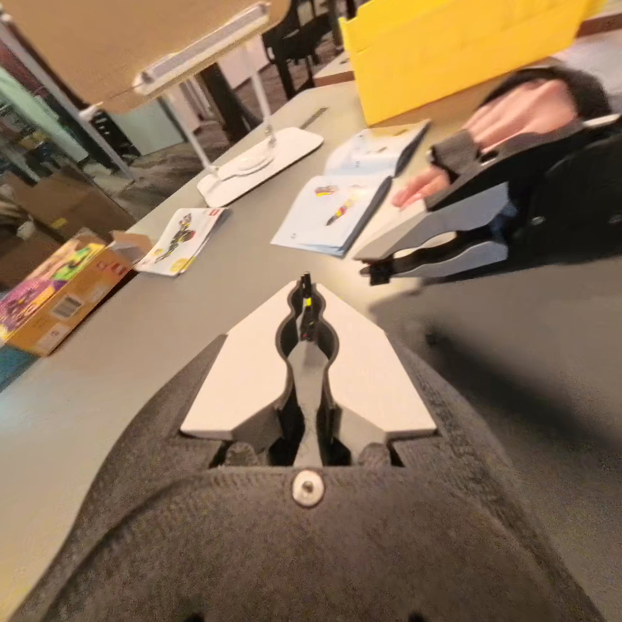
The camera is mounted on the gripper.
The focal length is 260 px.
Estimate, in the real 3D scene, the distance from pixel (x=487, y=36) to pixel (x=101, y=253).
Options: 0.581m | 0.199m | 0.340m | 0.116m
0.581m
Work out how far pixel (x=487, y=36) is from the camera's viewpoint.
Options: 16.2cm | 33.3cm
33.3cm
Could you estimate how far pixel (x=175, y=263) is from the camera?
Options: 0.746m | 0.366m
0.366m
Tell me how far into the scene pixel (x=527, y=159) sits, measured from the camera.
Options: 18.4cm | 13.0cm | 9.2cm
13.0cm
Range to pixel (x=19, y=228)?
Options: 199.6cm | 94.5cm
199.6cm
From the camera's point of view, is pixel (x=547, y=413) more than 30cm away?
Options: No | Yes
No
